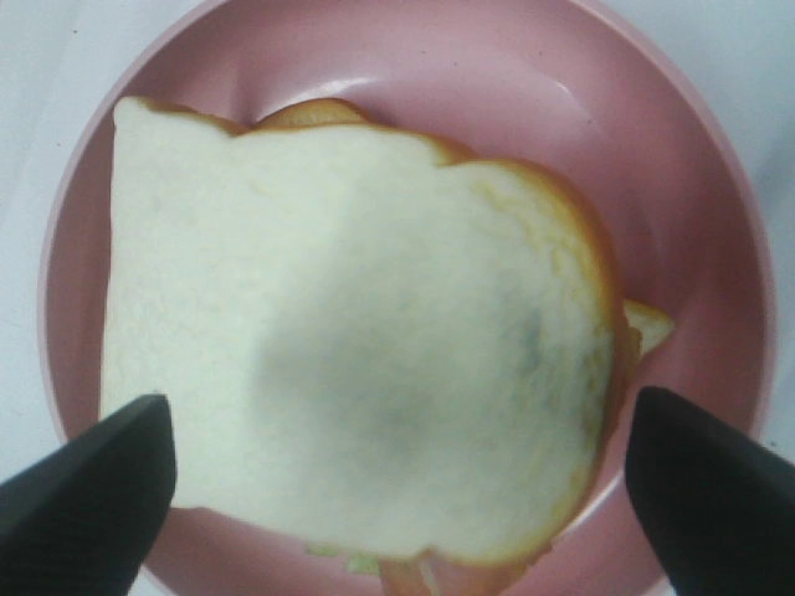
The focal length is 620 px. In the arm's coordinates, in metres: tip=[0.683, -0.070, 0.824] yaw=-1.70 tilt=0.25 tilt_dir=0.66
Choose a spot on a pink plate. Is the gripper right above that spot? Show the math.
Pink plate: pixel (553, 83)
Going straight down, the gripper lands at: (412, 395)
Gap right in the picture ~ 0.032 m
Gap up in the picture ~ 0.074 m
Picture right, in the arm's axes = (cos(yaw), sin(yaw)) = (cos(-1.70), sin(-1.70)) = (-0.129, -0.992)
Picture up, in the arm's axes = (-sin(yaw), cos(yaw)) = (0.992, -0.129)
Move = gap right * picture right + gap up * picture up = 0.032 * (-0.129, -0.992) + 0.074 * (0.992, -0.129) = (0.069, -0.041) m
New position = tip + move = (0.683, -0.070) + (0.069, -0.041) = (0.752, -0.111) m
Distance to move = sqrt(0.069**2 + (-0.041)**2) = 0.080 m
Lined up (within 0.02 m)? 0.080 >= 0.02, so no
